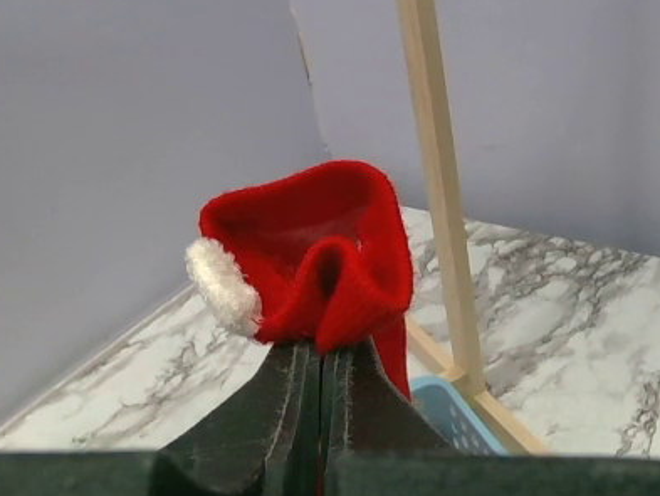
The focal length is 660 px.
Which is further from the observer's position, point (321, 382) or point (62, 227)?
point (62, 227)

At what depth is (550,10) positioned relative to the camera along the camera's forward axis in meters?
0.626

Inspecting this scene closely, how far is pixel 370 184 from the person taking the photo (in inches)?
5.22

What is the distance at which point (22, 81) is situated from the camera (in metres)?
0.610

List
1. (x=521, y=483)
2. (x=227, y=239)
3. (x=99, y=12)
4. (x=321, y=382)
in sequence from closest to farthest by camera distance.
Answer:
(x=521, y=483), (x=321, y=382), (x=227, y=239), (x=99, y=12)

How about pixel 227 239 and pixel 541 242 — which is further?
pixel 541 242

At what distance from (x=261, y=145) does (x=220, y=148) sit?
6.5cm

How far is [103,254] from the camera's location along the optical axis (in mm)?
708

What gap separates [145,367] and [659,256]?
552 mm

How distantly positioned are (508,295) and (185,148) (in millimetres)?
394

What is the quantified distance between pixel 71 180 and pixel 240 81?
24.3cm

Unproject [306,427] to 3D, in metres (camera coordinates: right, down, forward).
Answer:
(-0.003, 0.027, 0.098)

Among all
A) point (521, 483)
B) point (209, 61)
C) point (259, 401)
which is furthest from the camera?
point (209, 61)

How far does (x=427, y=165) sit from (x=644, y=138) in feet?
1.045

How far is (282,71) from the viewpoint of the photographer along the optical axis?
2.787ft

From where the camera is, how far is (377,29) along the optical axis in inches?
30.38

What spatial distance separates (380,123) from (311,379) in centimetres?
76.3

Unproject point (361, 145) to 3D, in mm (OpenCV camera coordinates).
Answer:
(44, -138, 893)

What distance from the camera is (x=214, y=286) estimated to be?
0.131 metres

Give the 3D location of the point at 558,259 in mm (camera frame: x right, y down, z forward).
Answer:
(237, 12, 672)

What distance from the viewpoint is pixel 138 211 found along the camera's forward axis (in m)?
0.729

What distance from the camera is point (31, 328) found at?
2.182 ft
